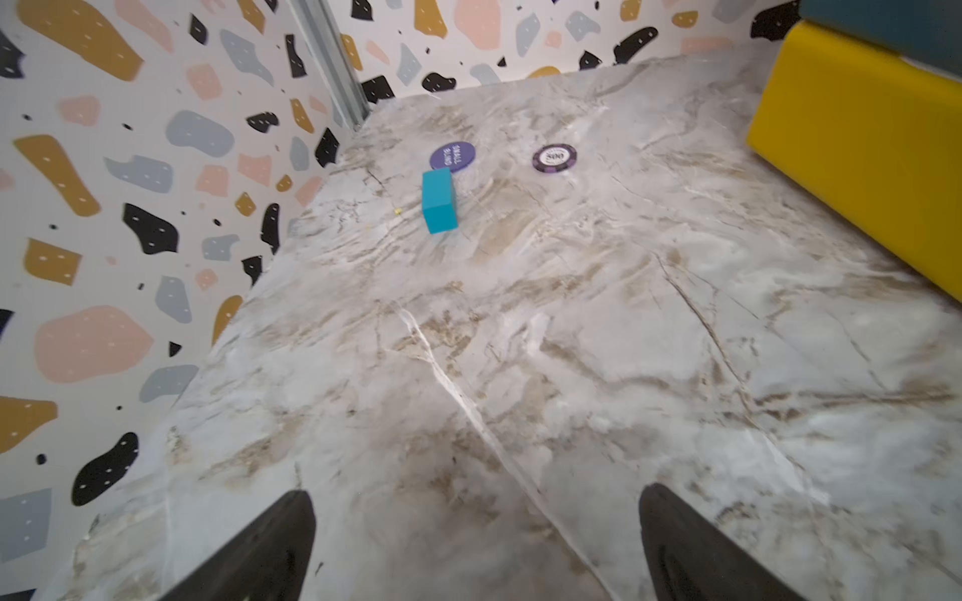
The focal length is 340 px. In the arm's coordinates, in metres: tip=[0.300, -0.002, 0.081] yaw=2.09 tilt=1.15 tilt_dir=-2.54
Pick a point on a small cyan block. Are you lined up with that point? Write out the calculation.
Small cyan block: at (436, 180)
Where the gripper would land if lowered straight down: (506, 539)
Gap right in the picture ~ -0.043 m
Gap up in the picture ~ 0.242 m
Picture right, in the arm's axes = (cos(yaw), sin(yaw)) = (cos(2.09), sin(2.09)) = (-0.496, 0.868)
Picture up, in the arm's axes = (-sin(yaw), cos(yaw)) = (-0.868, -0.496)
Move = gap right * picture right + gap up * picture up = -0.043 * (-0.496, 0.868) + 0.242 * (-0.868, -0.496) = (-0.189, -0.157) m
New position = tip + move = (0.300, -0.002) + (-0.189, -0.157) = (0.111, -0.159) m
Distance to move = sqrt((-0.189)**2 + (-0.157)**2) = 0.246 m
Lined up (within 0.02 m)? 0.246 >= 0.02, so no
